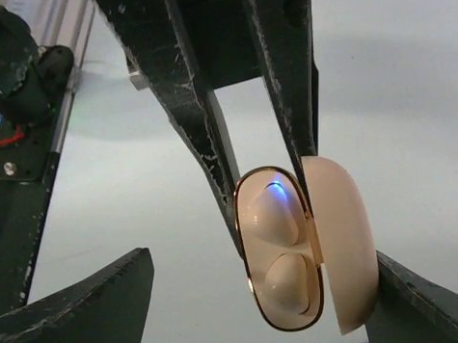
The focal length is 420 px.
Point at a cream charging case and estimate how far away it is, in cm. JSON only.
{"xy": [295, 236], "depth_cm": 12.3}
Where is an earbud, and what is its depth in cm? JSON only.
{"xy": [270, 222], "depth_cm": 12.3}
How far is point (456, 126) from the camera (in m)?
0.51
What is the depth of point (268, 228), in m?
0.12
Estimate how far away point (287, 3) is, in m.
0.12
